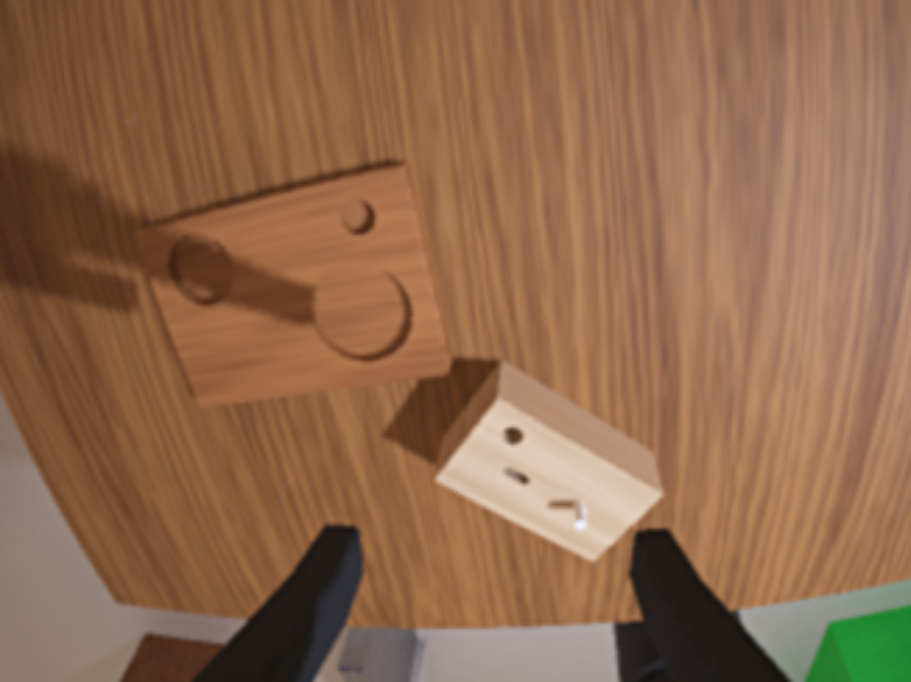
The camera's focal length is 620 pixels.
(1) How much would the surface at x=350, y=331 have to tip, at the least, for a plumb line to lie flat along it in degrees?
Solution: Roughly 89 degrees
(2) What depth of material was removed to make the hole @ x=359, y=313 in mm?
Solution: Roughly 5 mm
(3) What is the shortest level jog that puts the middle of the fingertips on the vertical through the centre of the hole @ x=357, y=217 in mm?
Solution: Roughly 75 mm
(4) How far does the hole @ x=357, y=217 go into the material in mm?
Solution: Roughly 6 mm
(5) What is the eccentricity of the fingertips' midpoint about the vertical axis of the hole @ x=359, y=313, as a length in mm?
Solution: Roughly 63 mm
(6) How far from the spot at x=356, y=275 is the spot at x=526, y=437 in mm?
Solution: Roughly 95 mm
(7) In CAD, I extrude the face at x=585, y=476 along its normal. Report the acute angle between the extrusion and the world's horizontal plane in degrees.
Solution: Roughly 90 degrees
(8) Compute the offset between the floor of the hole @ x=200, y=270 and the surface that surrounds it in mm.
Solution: Roughly 8 mm
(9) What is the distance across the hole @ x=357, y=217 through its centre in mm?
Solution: Roughly 14 mm
